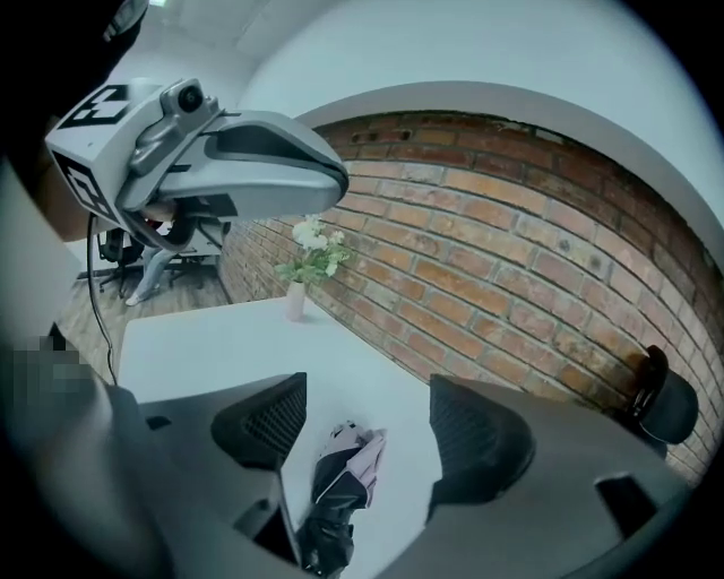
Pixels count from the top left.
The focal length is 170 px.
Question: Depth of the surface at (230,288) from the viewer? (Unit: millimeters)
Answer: about 1448 mm

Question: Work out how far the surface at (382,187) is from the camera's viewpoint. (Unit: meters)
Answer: about 0.442 m

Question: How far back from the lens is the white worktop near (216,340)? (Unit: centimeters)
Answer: about 32.9 cm

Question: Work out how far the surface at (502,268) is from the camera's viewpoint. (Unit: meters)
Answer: about 0.300 m

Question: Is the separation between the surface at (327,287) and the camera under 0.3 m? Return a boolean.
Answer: false

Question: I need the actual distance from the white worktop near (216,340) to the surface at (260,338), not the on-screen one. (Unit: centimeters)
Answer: about 11.1 cm

